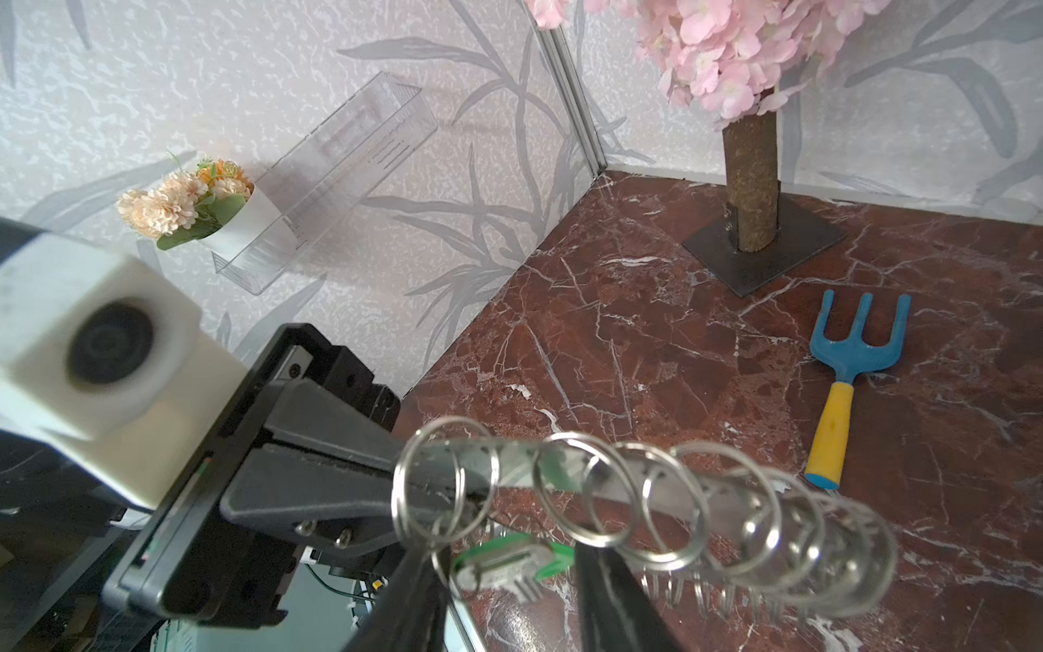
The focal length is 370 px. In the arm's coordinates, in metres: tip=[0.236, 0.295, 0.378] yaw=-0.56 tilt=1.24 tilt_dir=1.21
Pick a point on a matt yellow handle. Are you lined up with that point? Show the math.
Matt yellow handle: at (823, 469)
Going straight down, the gripper lands at: (711, 639)
Offset right in the image ~ 0.139 m
Offset up in the image ~ 0.112 m
Image right, in the arm's axes = (cos(yaw), sin(yaw)) = (cos(-0.56), sin(-0.56)) = (0.847, -0.531)
Image up, in the arm's axes = (-sin(yaw), cos(yaw)) = (0.531, 0.847)
Move = offset right * image right + offset up * image up = 0.139 * (0.847, -0.531) + 0.112 * (0.531, 0.847) = (0.177, 0.021) m
Target = tip + move = (0.236, 0.295) + (0.177, 0.021) = (0.413, 0.316) m
Distance to move = sqrt(0.177**2 + 0.021**2) = 0.178 m
Lined up (within 0.02 m)? 0.178 >= 0.02, so no
